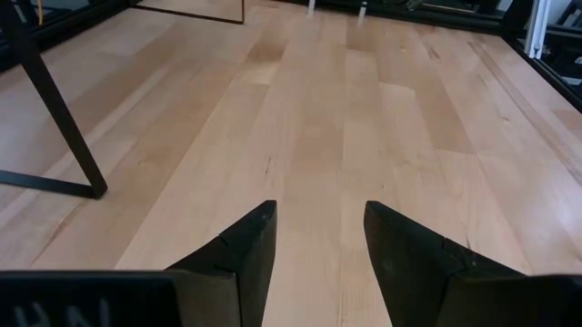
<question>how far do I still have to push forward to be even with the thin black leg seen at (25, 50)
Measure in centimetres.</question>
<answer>Estimated 5.6 centimetres.</answer>
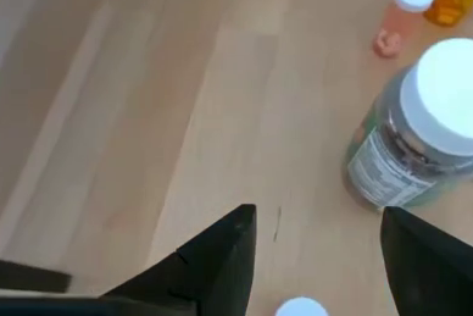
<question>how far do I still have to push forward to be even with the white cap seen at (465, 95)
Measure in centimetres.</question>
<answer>Estimated 6.6 centimetres.</answer>
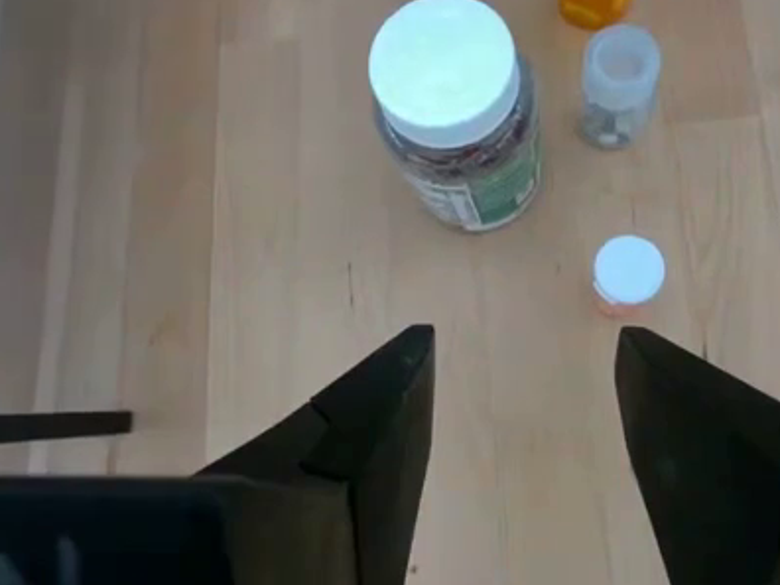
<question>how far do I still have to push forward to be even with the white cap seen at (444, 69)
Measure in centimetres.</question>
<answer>Estimated 12.1 centimetres.</answer>
